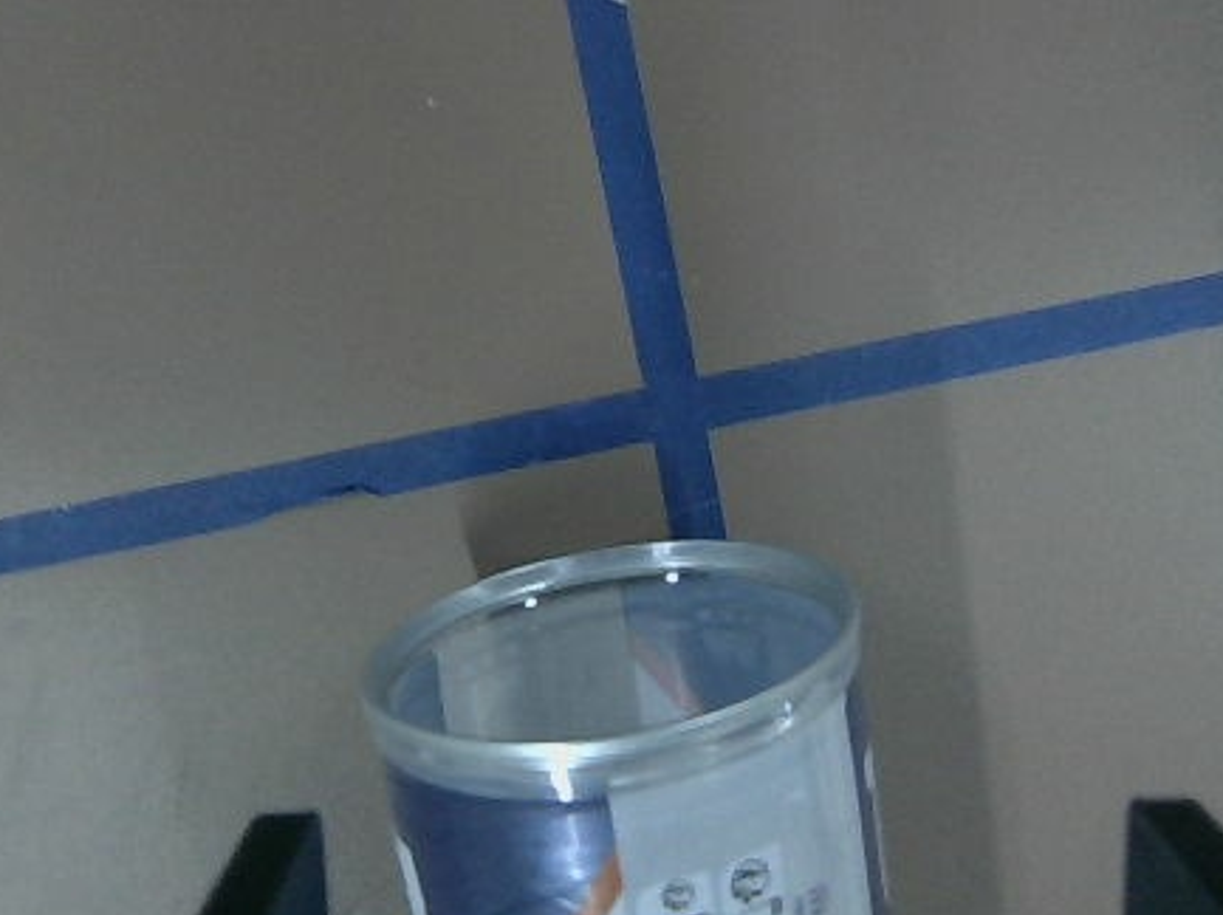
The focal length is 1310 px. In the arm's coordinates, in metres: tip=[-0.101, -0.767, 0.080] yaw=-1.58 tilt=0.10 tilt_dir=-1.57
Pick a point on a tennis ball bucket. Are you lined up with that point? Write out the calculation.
Tennis ball bucket: at (679, 896)
Going straight down, the gripper lands at: (707, 810)
Gap right in the image ≈ -0.004 m
Gap up in the image ≈ -0.012 m
Image right, in the arm's axes = (cos(yaw), sin(yaw)) = (cos(-1.58), sin(-1.58)) = (-0.009, -1.000)
Image up, in the arm's axes = (-sin(yaw), cos(yaw)) = (1.000, -0.009)
Move = gap right * image right + gap up * image up = -0.004 * (-0.009, -1.000) + (-0.012) * (1.000, -0.009) = (-0.012, 0.004) m
New position = tip + move = (-0.101, -0.767) + (-0.012, 0.004) = (-0.113, -0.763) m
Distance to move = sqrt((-0.012)^2 + 0.004^2) = 0.013 m
Lined up (within 0.02 m)? 0.013 < 0.02, so yes
